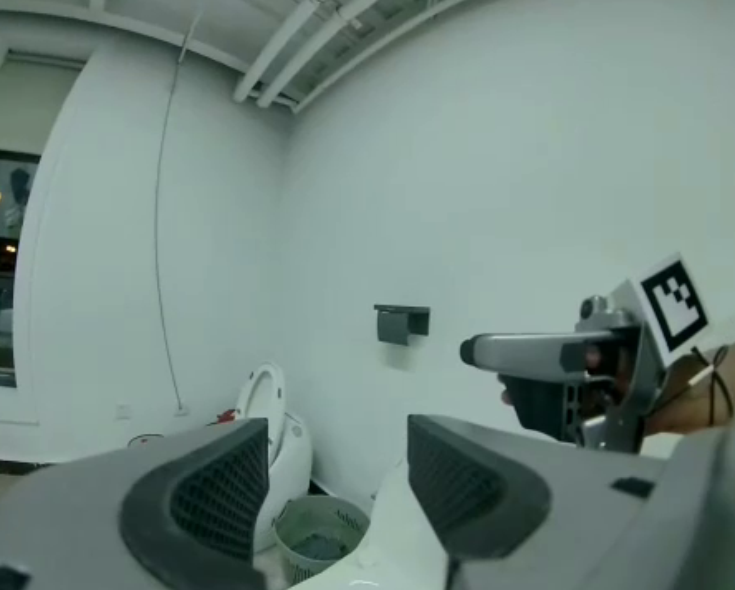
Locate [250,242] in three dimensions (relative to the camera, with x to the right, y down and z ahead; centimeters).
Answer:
(-77.3, -35.1, 152.6)

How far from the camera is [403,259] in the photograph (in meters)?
0.97

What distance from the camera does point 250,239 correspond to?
5.007ft

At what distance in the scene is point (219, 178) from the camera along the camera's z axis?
134.7cm

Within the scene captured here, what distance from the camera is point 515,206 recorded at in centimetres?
70.4

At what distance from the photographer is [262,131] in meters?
1.55

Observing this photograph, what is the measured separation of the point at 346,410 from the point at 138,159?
179.0 centimetres

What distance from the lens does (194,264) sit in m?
1.26

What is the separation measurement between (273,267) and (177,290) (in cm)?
65.2

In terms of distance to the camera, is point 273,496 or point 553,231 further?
point 273,496

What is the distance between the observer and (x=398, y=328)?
83.8 centimetres

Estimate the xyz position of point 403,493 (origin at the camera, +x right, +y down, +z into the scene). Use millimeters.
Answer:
(96, 477, 513)

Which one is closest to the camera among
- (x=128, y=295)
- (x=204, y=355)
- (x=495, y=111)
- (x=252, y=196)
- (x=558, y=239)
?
(x=558, y=239)

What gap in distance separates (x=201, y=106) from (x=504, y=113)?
1767mm

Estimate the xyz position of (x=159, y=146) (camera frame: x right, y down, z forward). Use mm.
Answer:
(-1211, -895, 1049)

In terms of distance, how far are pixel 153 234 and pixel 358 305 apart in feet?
3.98

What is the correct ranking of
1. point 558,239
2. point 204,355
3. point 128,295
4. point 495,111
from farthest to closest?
point 204,355 > point 128,295 > point 495,111 > point 558,239

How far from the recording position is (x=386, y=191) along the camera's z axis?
1.04 m

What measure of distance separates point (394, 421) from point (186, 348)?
121.9cm

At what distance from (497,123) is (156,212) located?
1.69 metres

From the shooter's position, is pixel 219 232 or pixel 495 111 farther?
pixel 219 232

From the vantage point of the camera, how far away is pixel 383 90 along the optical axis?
1088 millimetres

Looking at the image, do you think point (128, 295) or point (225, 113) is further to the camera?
point (225, 113)
